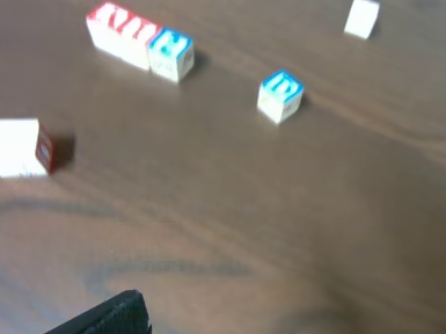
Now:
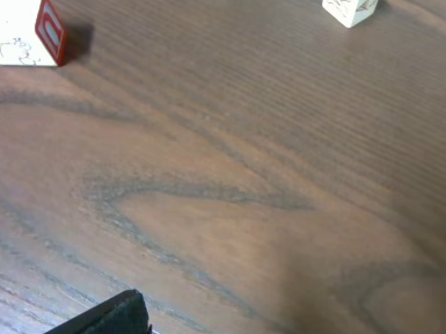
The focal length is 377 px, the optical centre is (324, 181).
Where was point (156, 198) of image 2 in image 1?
[133, 276]
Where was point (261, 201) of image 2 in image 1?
[213, 271]
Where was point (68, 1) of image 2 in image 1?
[55, 119]
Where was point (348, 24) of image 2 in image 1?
[277, 122]
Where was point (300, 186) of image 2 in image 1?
[243, 256]
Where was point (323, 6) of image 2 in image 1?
[258, 107]
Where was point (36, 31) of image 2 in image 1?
[35, 154]
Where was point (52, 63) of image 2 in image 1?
[44, 173]
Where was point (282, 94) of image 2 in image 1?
[227, 183]
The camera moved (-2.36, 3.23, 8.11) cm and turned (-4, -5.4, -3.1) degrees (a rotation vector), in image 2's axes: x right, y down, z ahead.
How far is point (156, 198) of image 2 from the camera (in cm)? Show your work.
Match in image 1: (133, 276)
Lens distortion: small
Without the rotation = (133, 276) rotated by (4, 5.4, 3.1) degrees = (174, 236)
Shift in y = 236 − 198 = 38 px
Pixels from centre = 236 − 181 = 55 px
Depth = (focal length × move down − pixels from centre × move ahead) / shift = (377 × 3.23 − 55 × 8.11) / 38 = (1217.71 − 446.05) / 38 = 771.66 / 38 = 20.3 cm
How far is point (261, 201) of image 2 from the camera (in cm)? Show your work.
Match in image 1: (213, 271)
Lens distortion: small
Without the rotation = (213, 271) rotated by (4, 5.4, 3.1) degrees = (248, 237)
Shift in y = 237 − 201 = 36 px
Pixels from centre = 237 − 181 = 56 px
Depth = (focal length × move down − pixels from centre × move ahead) / shift = (377 × 3.23 − 56 × 8.11) / 36 = (1217.71 − 454.16) / 36 = 763.55 / 36 = 21.2 cm
